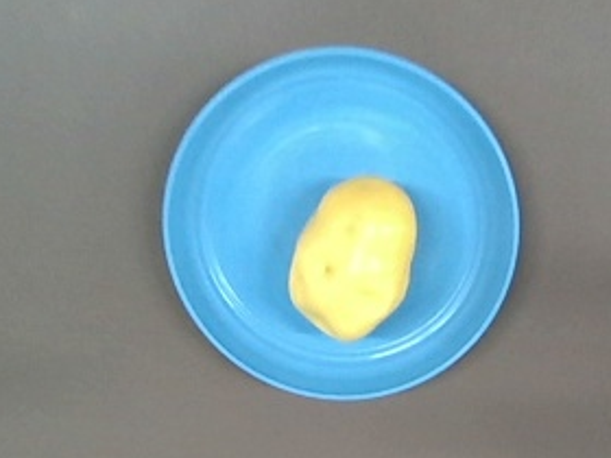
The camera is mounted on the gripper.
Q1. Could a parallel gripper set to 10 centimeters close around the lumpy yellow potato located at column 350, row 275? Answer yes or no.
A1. yes

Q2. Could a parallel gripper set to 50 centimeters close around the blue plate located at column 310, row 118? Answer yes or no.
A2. yes

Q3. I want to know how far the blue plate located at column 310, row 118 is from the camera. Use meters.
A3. Somewhere near 0.469 meters.

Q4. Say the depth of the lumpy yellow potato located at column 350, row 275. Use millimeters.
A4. The lumpy yellow potato located at column 350, row 275 sits about 450 millimeters away.

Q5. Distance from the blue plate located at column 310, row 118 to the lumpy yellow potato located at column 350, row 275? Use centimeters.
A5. My estimate is 9.4 centimeters.

